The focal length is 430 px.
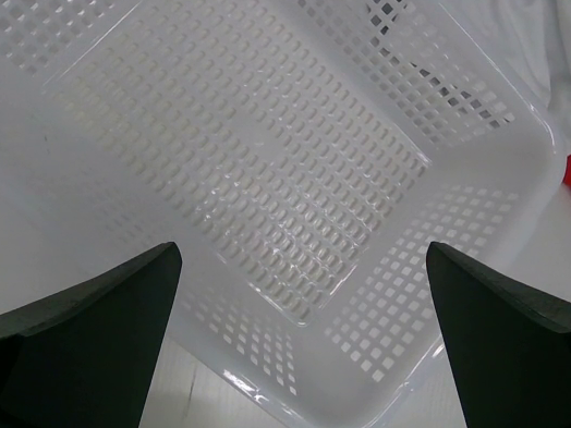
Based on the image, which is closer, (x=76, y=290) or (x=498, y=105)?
(x=76, y=290)

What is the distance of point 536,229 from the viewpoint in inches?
15.66

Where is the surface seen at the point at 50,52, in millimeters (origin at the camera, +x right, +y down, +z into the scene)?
(-160, -110, 294)

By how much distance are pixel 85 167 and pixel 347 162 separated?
0.198 metres

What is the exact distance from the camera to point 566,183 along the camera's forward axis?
396mm

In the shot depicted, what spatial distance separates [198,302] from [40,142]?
0.470 ft

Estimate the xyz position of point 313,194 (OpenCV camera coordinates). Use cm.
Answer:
(2.3, -1.6, 34.9)

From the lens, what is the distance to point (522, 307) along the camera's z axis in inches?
3.38

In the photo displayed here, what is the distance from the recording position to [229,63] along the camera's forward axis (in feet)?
1.095

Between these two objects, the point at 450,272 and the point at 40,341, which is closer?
the point at 40,341

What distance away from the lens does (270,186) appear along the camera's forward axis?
342 millimetres

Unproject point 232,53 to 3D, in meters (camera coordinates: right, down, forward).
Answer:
(-0.041, -0.126, 0.334)

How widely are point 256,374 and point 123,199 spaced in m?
0.155

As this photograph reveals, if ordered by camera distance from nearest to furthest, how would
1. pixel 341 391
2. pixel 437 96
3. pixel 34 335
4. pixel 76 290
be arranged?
pixel 34 335 → pixel 76 290 → pixel 341 391 → pixel 437 96

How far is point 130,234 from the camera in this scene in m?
0.265

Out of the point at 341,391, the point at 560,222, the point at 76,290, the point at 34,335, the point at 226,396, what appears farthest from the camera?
the point at 560,222

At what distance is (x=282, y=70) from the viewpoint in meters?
0.342

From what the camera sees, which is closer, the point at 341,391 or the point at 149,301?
the point at 149,301

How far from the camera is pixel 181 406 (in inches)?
13.28

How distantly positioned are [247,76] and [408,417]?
0.322m

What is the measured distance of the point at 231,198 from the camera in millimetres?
336

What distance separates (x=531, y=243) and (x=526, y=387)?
0.367 metres

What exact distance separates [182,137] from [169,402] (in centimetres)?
20.3
